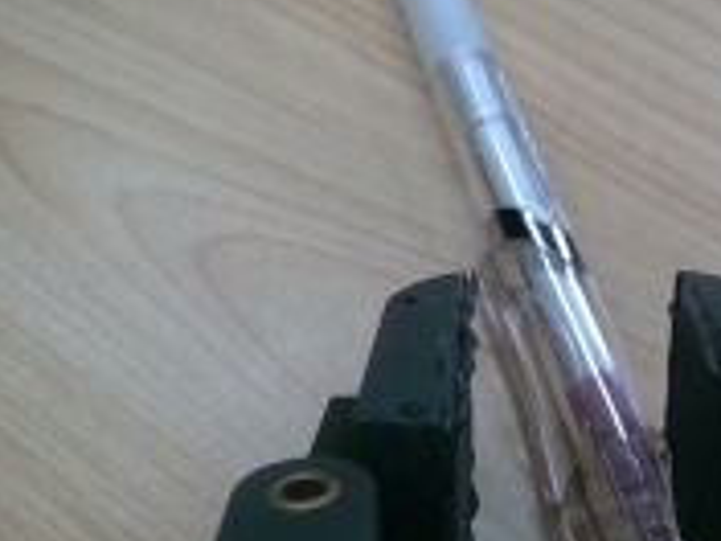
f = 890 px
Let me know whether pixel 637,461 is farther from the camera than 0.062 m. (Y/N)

Y

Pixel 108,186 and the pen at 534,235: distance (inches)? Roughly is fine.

3 in

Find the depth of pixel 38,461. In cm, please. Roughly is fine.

12 cm

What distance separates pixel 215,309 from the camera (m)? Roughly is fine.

0.13 m

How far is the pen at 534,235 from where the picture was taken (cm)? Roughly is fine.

11 cm

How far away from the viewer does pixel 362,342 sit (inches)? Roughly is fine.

5 in

